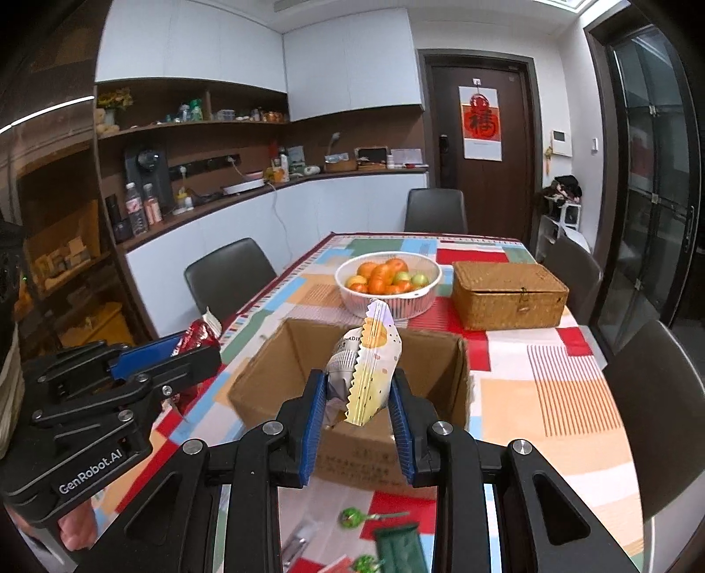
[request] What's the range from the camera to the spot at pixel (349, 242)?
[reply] In camera coordinates, the spot at pixel (349, 242) has a depth of 112.2 cm.
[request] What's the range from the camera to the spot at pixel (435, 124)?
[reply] In camera coordinates, the spot at pixel (435, 124) has a depth of 183.5 cm.
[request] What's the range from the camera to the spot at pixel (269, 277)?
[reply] In camera coordinates, the spot at pixel (269, 277) has a depth of 107.8 cm.
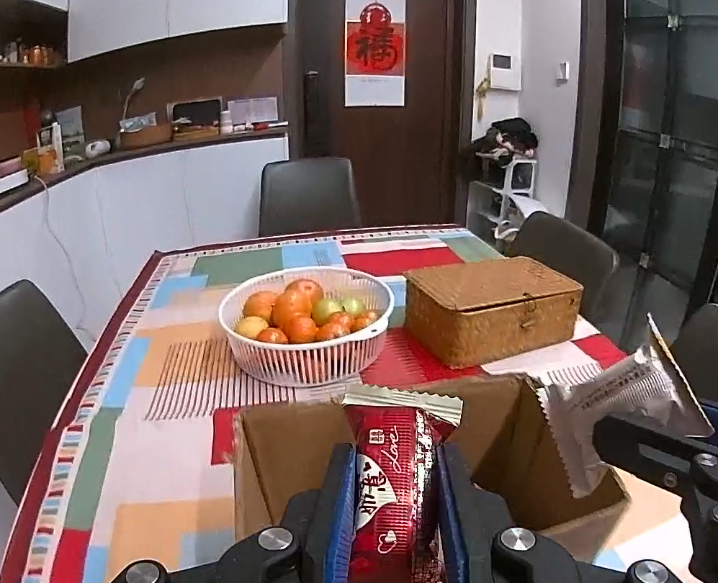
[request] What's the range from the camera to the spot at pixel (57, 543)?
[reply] In camera coordinates, the spot at pixel (57, 543) has a depth of 32.3 cm.
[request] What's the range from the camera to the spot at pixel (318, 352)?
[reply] In camera coordinates, the spot at pixel (318, 352) has a depth of 54.4 cm.
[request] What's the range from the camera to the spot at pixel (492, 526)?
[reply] In camera coordinates, the spot at pixel (492, 526) has a depth of 8.1 cm.
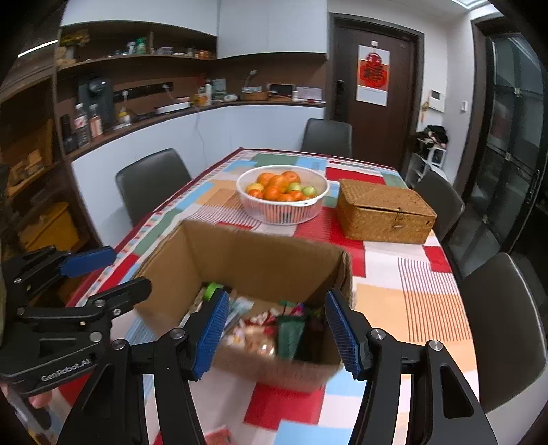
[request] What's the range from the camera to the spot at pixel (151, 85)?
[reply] In camera coordinates, the spot at pixel (151, 85) has a depth of 115.5 cm.
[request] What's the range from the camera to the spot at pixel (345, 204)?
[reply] In camera coordinates, the spot at pixel (345, 204) has a depth of 49.9 cm.
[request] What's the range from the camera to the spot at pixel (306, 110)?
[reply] In camera coordinates, the spot at pixel (306, 110) has a depth of 161.2 cm.
